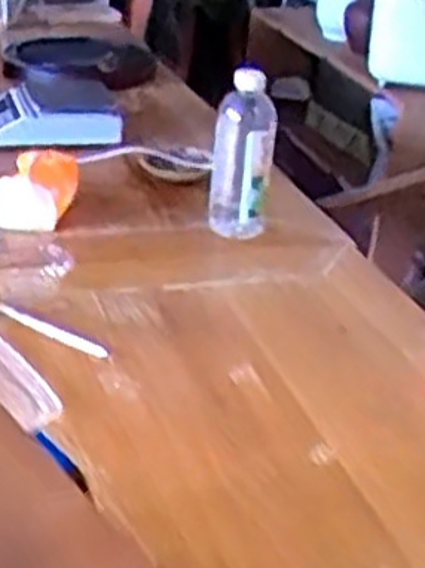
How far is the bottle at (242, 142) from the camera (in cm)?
135.9
